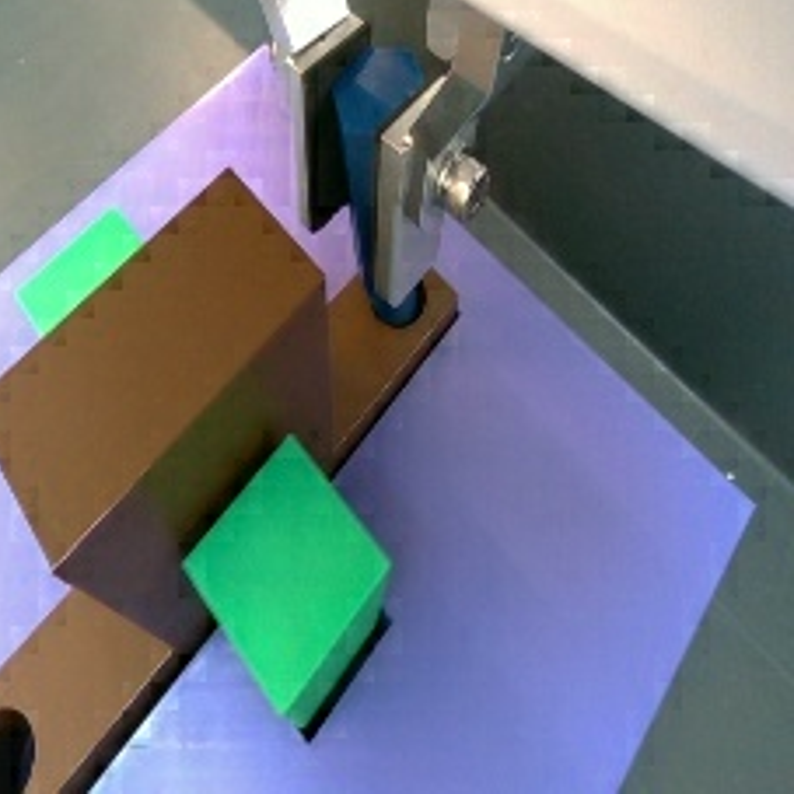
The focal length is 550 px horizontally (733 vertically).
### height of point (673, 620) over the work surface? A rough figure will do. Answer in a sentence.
It's 54 millimetres up.

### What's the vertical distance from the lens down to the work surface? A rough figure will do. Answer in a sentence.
The camera is at 218 millimetres.

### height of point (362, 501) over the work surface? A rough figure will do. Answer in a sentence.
It's 54 millimetres up.

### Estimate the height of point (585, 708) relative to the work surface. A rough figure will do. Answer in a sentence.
Its height is 54 millimetres.

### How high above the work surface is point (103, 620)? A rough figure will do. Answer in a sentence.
It's 65 millimetres up.

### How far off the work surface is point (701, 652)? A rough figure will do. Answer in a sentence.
It's 0 millimetres up.

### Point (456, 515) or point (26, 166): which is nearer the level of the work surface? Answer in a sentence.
It's point (26, 166).

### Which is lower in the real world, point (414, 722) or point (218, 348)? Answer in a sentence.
It's point (414, 722).

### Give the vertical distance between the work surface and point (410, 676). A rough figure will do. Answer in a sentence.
Its height is 54 millimetres.

